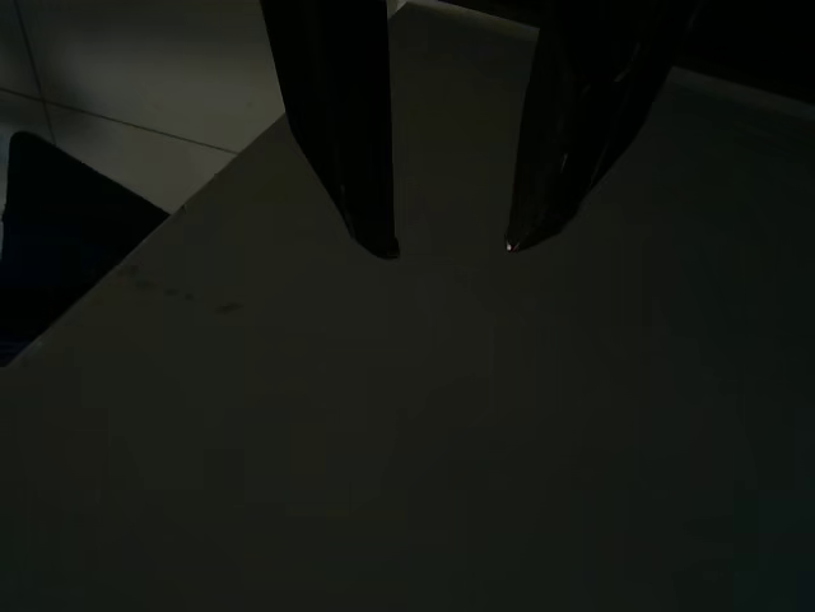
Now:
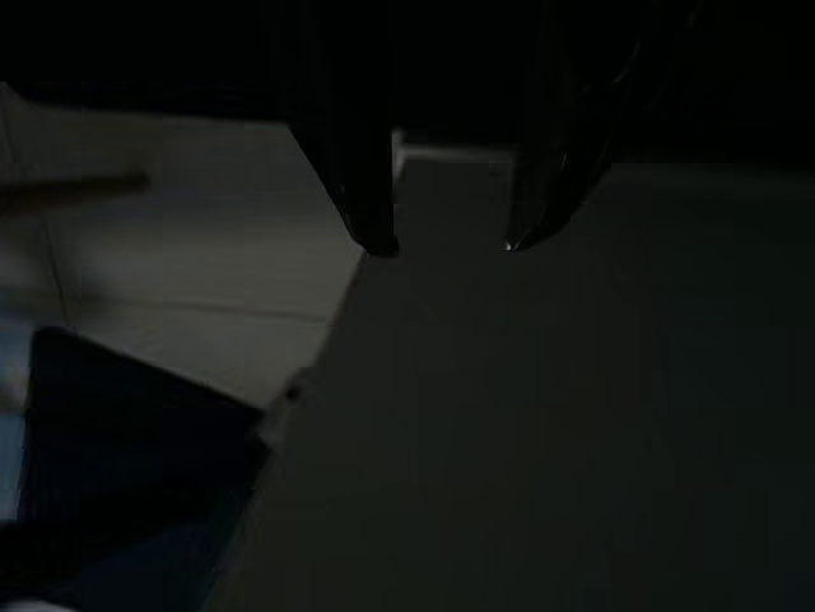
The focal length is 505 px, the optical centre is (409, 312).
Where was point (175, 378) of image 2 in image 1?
[152, 206]
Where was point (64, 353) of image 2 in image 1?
[43, 163]
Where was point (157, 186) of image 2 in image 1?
out of view
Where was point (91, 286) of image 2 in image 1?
[72, 95]
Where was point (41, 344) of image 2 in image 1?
[19, 150]
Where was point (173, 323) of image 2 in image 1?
[155, 149]
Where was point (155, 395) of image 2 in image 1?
[133, 221]
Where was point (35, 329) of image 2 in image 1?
[14, 132]
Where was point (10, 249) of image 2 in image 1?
out of view
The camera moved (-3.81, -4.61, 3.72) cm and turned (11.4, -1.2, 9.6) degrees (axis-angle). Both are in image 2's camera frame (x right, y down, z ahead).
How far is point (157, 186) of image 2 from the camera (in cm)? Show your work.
In image 1: out of view, so can't triangulate
Depth: about 73.5 cm
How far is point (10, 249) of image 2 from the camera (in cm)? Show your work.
In image 1: out of view, so can't triangulate
Depth: about 79.4 cm
